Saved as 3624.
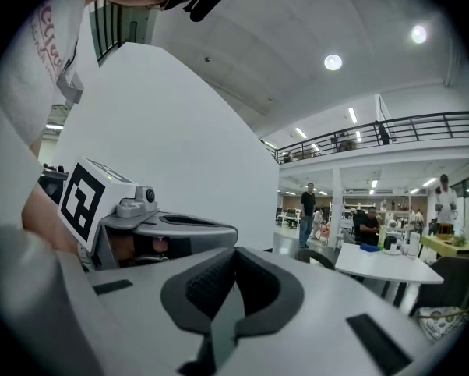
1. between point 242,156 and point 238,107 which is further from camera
Point 238,107, I'd say.
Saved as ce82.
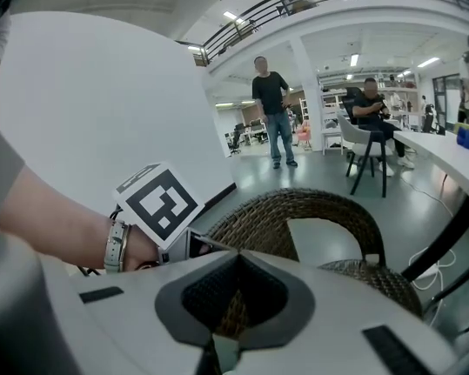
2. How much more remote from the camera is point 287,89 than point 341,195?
Something like 0.61 m.
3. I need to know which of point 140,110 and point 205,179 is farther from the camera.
Point 205,179 sits farther back.
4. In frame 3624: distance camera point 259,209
I'd estimate 2.18 m.
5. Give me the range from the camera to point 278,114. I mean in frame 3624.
That's 5.04 m.
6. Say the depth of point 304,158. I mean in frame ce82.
Close to 2.28 m.
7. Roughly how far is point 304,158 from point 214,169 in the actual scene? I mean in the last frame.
The distance is about 1.72 m.
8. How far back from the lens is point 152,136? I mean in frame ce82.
That's 1.03 m.
